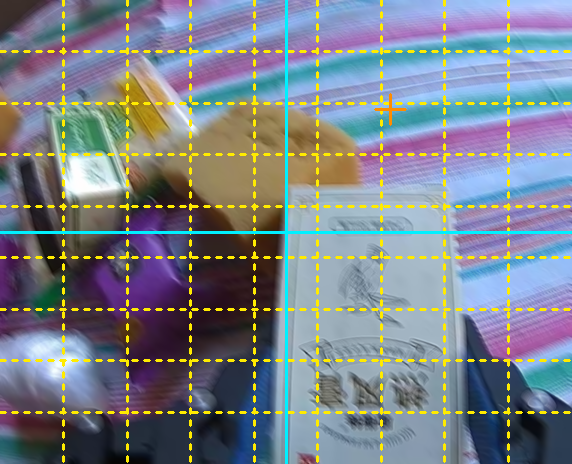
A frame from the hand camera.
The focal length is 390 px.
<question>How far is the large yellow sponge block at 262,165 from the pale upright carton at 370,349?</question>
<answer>The distance is about 8.2 cm.</answer>
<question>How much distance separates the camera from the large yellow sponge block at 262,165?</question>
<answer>Maybe 15.0 cm.</answer>
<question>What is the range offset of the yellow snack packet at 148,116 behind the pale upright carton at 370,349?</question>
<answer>It's 8.4 cm deeper.</answer>
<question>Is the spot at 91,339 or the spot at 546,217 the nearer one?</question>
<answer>The spot at 546,217, I think.</answer>
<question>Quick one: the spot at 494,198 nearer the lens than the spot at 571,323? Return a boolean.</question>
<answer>false</answer>
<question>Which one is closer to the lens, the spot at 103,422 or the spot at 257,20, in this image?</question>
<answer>The closer one is the spot at 103,422.</answer>
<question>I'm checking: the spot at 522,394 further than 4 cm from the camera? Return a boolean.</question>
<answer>true</answer>
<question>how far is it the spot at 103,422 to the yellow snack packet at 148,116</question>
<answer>Just about 15.1 cm.</answer>
